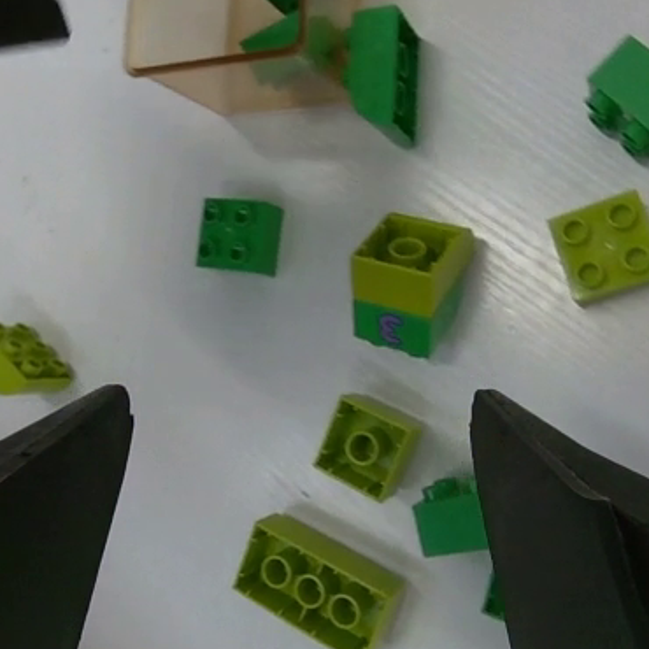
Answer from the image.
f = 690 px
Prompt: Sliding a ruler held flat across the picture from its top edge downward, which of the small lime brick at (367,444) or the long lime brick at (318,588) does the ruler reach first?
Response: the small lime brick

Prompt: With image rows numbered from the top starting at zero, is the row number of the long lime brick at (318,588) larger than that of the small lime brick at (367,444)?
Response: yes

